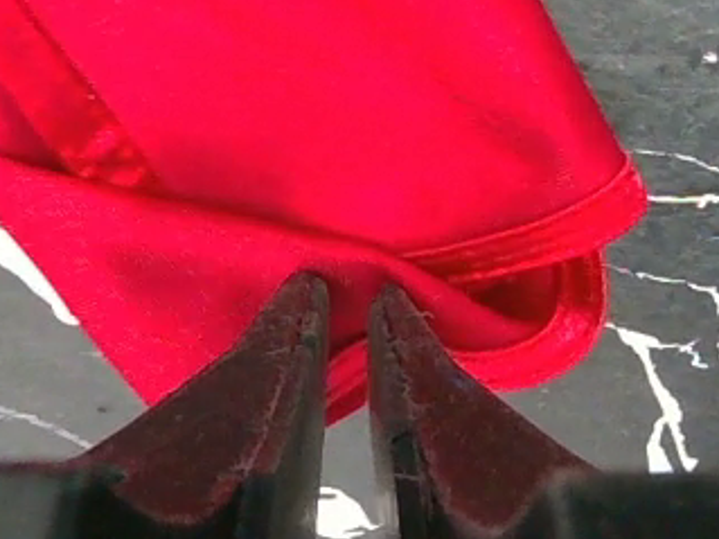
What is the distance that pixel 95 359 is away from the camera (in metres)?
0.173

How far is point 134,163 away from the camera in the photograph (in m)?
0.147

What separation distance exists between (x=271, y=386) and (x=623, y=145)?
0.078 m

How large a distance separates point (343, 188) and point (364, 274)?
14 mm

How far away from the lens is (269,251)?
0.488ft

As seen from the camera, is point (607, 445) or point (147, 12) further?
point (607, 445)

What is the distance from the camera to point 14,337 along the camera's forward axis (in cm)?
17.0

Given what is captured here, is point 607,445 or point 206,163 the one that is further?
point 607,445

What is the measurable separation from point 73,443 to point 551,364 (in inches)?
3.47

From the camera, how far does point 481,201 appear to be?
0.486 feet

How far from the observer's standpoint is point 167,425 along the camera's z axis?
0.091 meters

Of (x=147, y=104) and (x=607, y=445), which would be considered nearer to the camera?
(x=147, y=104)

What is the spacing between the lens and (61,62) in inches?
5.48

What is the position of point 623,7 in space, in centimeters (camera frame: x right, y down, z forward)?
(3.9, -3.8, 14.0)

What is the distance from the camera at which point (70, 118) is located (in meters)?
0.143

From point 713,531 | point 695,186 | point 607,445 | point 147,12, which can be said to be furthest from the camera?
point 607,445

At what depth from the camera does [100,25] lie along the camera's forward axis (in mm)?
136

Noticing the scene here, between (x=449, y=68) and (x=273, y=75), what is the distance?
0.025 metres

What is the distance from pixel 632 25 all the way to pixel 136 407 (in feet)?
0.353

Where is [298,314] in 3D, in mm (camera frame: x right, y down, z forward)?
(-8, 6, 128)

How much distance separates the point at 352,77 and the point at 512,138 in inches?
1.00

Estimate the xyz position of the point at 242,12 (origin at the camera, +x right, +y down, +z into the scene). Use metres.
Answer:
(-0.017, -0.036, 0.135)

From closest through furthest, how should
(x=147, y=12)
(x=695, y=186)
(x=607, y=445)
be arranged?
(x=147, y=12)
(x=695, y=186)
(x=607, y=445)
